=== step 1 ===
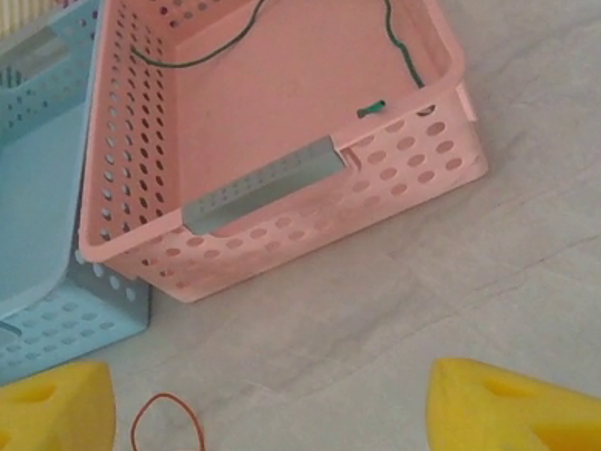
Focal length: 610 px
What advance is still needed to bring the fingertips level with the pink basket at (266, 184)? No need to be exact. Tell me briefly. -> 171 mm in the pointing direction.
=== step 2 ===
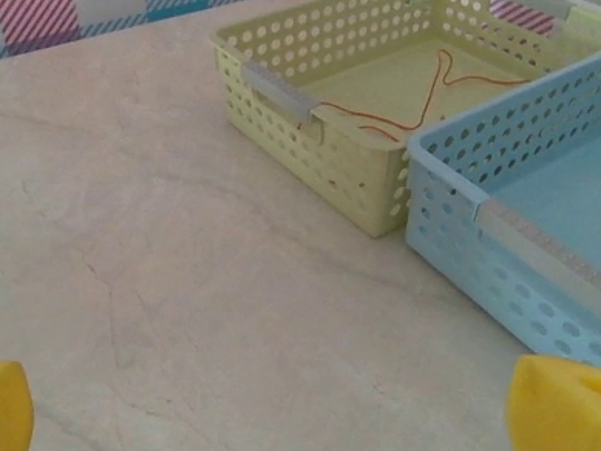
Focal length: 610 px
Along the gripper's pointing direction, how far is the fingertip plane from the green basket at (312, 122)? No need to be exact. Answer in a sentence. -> That'd be 301 mm.
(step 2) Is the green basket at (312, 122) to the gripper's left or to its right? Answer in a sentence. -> I'm going with right.
